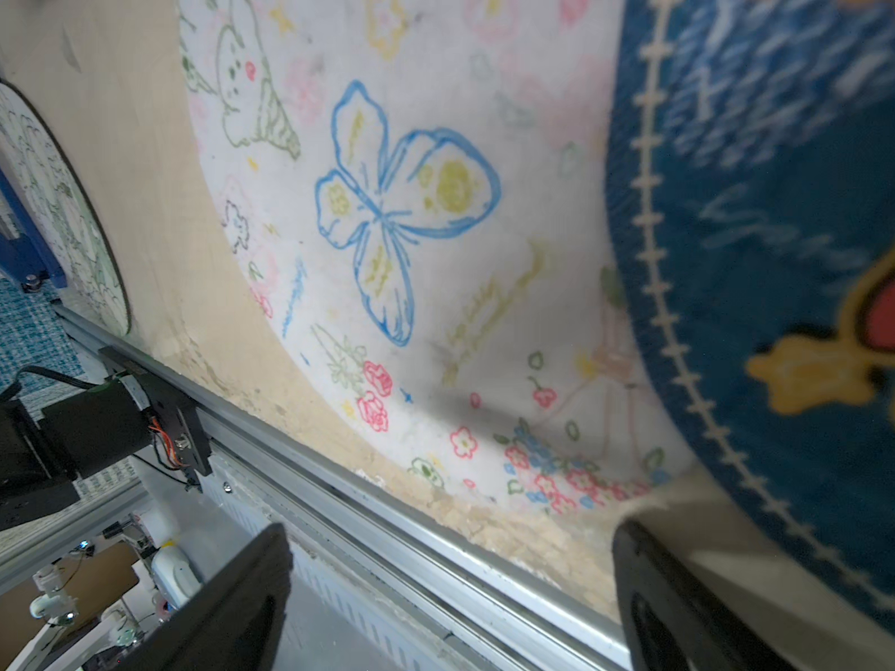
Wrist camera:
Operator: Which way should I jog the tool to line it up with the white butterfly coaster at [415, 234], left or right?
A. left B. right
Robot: A
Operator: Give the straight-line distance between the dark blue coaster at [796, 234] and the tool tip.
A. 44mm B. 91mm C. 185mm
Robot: B
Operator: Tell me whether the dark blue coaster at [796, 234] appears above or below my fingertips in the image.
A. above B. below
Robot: A
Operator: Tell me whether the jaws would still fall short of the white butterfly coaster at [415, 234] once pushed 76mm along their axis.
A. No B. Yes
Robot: A
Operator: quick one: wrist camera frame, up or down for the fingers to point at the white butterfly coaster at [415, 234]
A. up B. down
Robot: A
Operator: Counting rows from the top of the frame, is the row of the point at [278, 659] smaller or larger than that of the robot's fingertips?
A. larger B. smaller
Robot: A
